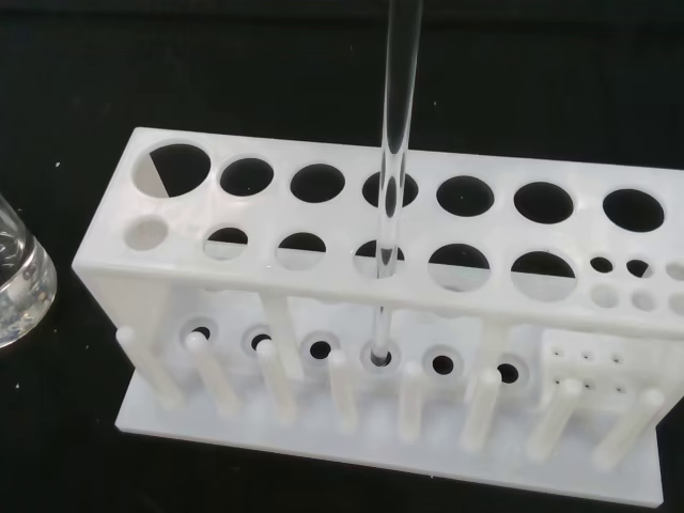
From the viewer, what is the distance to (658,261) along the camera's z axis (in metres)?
0.225

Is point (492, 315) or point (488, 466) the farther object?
point (488, 466)

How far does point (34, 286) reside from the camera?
0.316 meters

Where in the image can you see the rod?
[398, 96]

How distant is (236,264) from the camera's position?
0.233 metres

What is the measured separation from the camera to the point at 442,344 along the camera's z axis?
302mm

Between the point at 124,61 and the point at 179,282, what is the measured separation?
259 millimetres

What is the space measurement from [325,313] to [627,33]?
0.279m

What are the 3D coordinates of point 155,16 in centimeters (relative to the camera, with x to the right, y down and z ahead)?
(-13.2, -16.9, 46.0)

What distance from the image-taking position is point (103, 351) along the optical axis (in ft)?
1.038

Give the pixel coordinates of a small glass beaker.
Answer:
(16, 289)

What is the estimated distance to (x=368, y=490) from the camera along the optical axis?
27.4cm

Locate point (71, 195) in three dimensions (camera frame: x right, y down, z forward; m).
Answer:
(-0.155, -0.036, 0.373)

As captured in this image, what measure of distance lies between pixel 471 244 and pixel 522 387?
90 mm

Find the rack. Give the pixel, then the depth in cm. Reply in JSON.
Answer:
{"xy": [497, 291], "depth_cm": 22.1}

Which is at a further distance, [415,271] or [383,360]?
[383,360]

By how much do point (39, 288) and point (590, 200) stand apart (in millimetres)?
253

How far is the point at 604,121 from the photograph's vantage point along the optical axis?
38.3 centimetres

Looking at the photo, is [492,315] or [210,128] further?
[210,128]

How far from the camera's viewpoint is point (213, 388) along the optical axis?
266 mm
